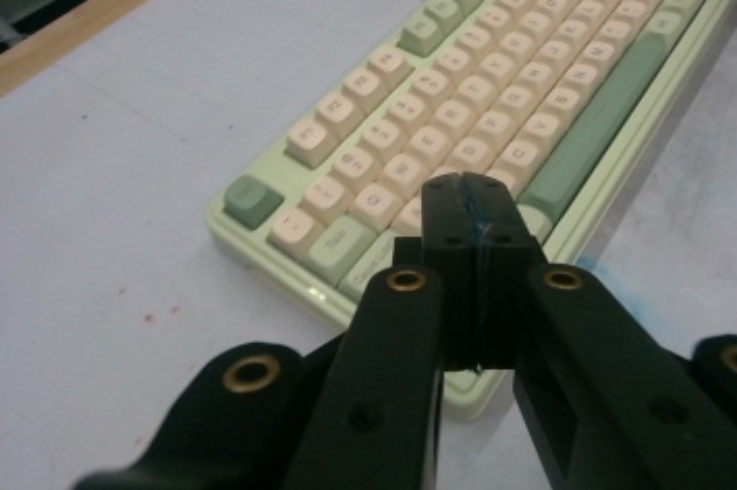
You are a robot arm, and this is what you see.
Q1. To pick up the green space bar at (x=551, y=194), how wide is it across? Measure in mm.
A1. Roughly 17 millimetres.

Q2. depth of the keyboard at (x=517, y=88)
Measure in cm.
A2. Roughly 21.1 centimetres.

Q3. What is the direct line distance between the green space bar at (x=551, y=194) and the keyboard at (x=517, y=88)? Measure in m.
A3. Roughly 0.062 metres.

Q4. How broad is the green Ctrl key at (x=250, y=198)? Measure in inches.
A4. Roughly 0.8 inches.

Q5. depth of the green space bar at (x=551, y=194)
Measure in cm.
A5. Roughly 18.0 centimetres.

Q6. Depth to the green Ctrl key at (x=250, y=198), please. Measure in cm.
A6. Roughly 18.5 centimetres.

